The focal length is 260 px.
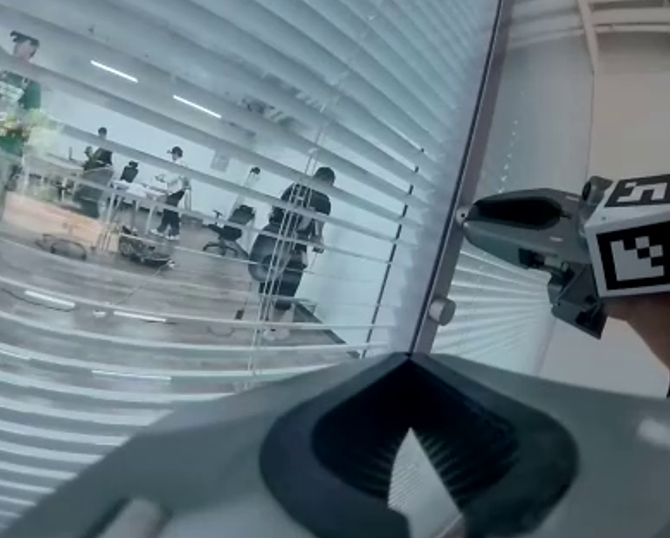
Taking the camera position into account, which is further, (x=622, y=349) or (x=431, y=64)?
(x=622, y=349)

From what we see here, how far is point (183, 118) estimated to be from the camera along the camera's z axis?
0.141 metres

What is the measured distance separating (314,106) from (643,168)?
1.609 meters

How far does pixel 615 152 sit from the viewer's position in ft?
2.395

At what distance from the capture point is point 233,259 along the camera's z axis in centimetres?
18.5

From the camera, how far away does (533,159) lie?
1.389 feet

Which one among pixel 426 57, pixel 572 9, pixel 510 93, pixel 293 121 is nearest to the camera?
pixel 293 121

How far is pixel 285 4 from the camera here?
0.136 m

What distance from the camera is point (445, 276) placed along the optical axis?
0.274 m

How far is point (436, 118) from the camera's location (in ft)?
0.777

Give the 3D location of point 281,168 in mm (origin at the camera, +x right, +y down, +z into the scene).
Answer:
(-41, -71, 182)

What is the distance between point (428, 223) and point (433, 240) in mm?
20

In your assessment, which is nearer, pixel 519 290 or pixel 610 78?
pixel 519 290

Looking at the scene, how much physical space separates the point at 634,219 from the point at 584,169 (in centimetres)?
125.1

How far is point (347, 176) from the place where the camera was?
0.210 metres

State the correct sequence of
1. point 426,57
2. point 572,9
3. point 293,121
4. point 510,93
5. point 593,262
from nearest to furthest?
point 593,262, point 293,121, point 426,57, point 510,93, point 572,9

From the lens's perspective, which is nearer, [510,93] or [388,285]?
[388,285]

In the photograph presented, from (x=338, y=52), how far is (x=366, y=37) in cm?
3.5

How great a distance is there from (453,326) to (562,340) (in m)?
1.014

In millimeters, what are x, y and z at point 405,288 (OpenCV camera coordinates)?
(77, 23, 282)

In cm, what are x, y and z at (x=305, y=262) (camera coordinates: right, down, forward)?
(-2.4, -0.5, 21.6)

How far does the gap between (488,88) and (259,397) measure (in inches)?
14.41

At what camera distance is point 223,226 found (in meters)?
0.176
